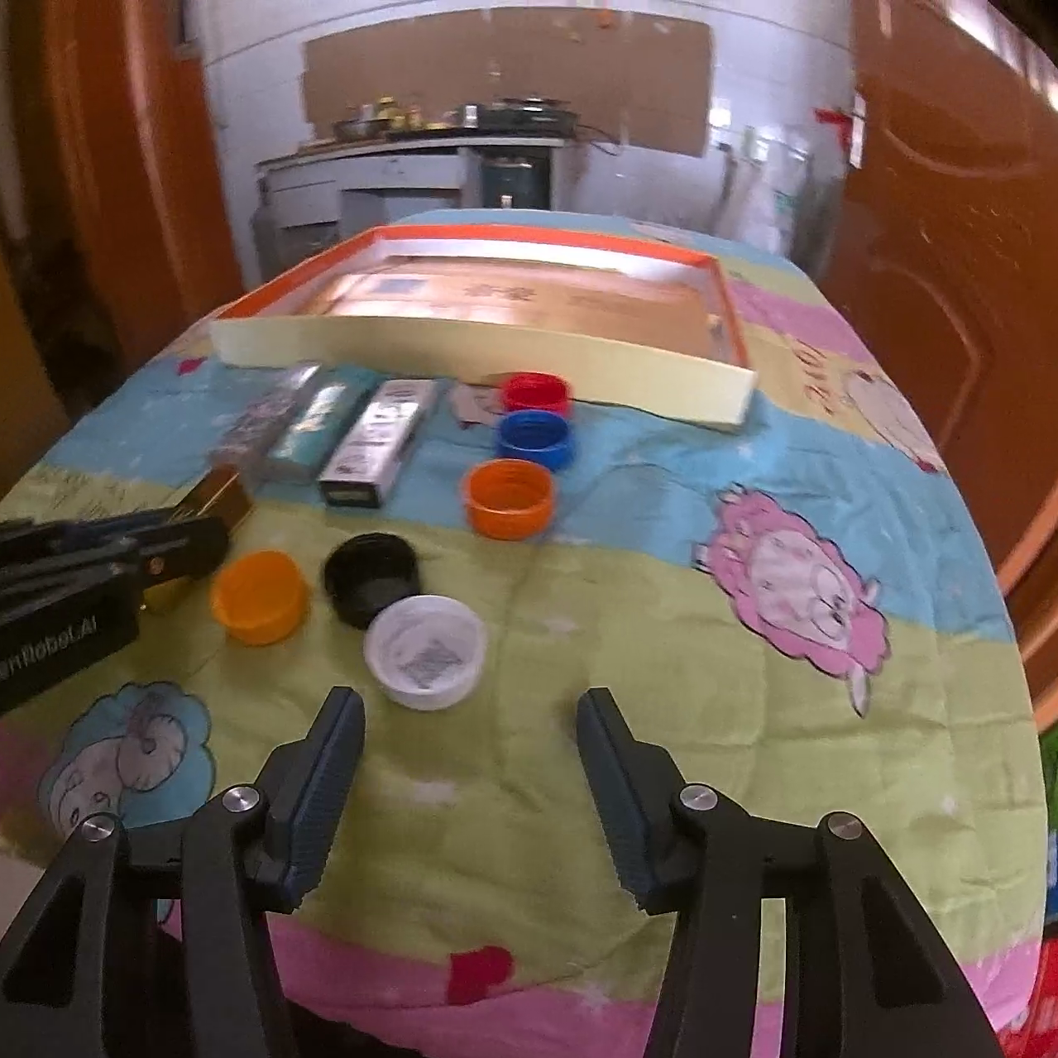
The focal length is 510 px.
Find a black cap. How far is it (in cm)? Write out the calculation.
Position in the image: (371, 572)
Edge pixels: (331, 602), (412, 547)
Size in pixels = sqrt((412 - 331)^2 + (602 - 547)^2) = 98 px
Actual size ≈ 3.0 cm
Distance = focal length * actual size / size in pixels = 510 * 3.0 / 98 = 15.6 cm
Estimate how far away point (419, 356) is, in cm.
23.7
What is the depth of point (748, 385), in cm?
19.0
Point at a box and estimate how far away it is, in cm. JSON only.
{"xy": [633, 323], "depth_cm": 27.9}
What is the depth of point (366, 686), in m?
0.137
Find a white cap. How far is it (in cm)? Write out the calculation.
Position in the image: (426, 643)
Edge pixels: (364, 652), (485, 652)
Size in pixels = 485 - 364 = 121 px
Actual size ≈ 3.2 cm
Distance = focal length * actual size / size in pixels = 510 * 3.2 / 121 = 13.5 cm
